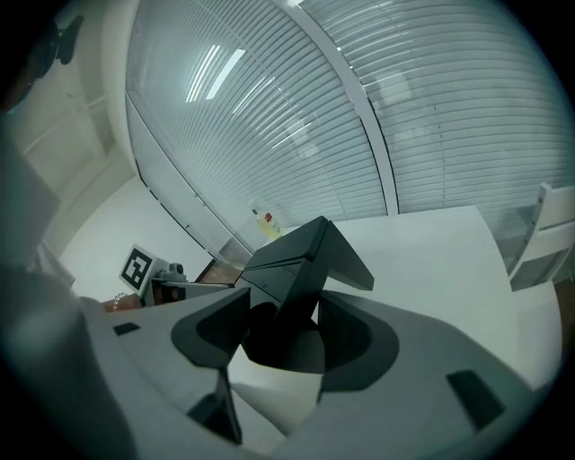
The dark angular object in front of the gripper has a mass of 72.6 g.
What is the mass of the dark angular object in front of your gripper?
72.6 g
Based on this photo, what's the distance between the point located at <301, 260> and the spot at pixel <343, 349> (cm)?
6.8
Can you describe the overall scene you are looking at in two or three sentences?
I am looking across a white table in a room with large glass panels covered by horizontal blinds. A dark, angular object is right in front of my gripper, and a small yellowish bottle stands farther back. A white chair is at the right, and a black-and-white square marker is visible at the left.
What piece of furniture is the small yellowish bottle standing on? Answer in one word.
Table
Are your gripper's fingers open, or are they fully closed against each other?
Open, with a gap between them
